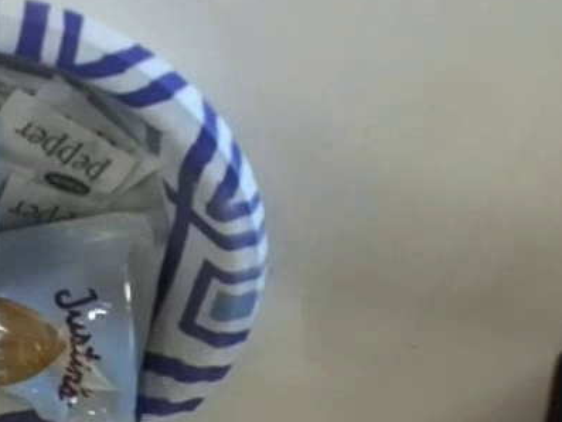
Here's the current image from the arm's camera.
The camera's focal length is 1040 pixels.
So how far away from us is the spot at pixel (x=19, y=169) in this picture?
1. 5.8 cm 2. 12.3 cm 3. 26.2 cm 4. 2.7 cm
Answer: 3.
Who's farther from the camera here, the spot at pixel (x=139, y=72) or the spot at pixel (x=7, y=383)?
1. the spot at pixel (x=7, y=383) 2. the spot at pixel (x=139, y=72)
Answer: 1.
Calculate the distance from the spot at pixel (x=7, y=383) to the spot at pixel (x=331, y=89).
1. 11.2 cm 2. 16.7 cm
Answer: 1.
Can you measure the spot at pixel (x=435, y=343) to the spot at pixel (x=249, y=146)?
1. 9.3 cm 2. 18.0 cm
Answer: 1.
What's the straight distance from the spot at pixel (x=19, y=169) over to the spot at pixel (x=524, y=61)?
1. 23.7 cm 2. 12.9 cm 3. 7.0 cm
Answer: 2.
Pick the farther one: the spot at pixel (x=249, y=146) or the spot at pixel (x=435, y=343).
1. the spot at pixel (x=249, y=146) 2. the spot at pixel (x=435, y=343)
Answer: 2.
